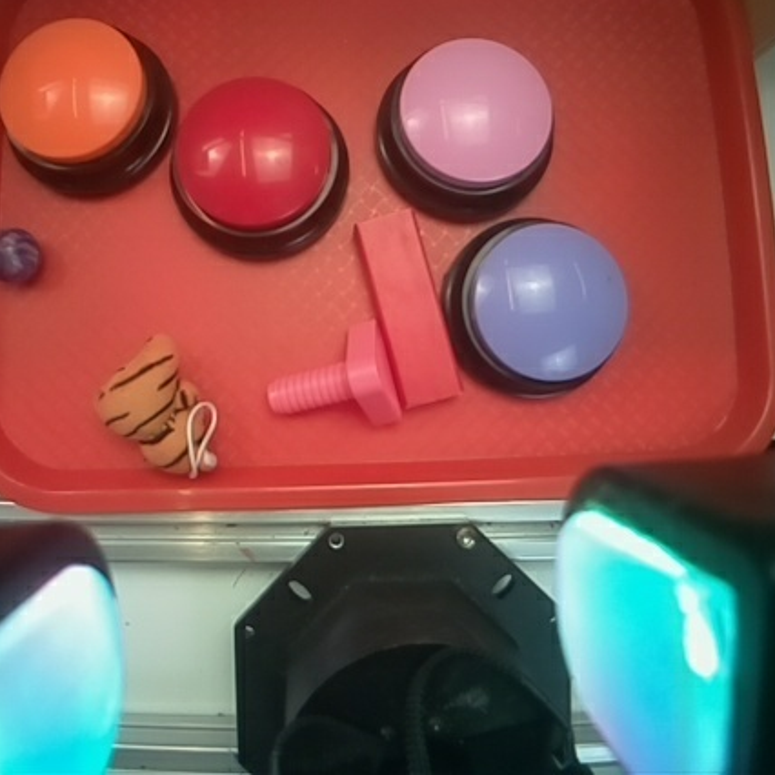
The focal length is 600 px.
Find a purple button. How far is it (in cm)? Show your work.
Location: (475, 111)
Edges: (452, 40), (499, 182)
Span in the image = √((499 − 452)² + (182 − 40)²) = 150 px
Real span ≈ 7.0 cm
Distance = focal length × real span / span in the image = 600 × 7.0 / 150 = 28.0 cm
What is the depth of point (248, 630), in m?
0.269
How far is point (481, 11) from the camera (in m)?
0.307
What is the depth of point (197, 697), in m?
0.284
